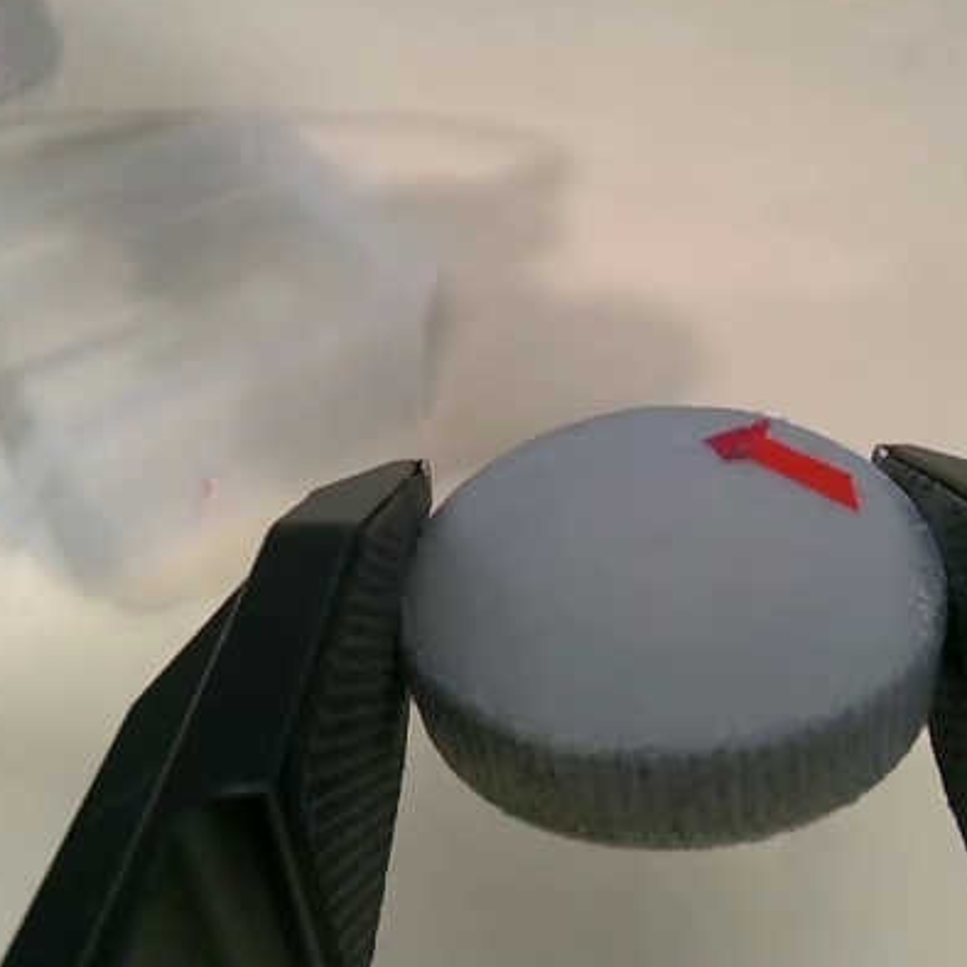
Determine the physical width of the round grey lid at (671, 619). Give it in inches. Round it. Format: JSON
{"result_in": 2}
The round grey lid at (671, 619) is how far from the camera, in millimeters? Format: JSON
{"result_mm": 78}
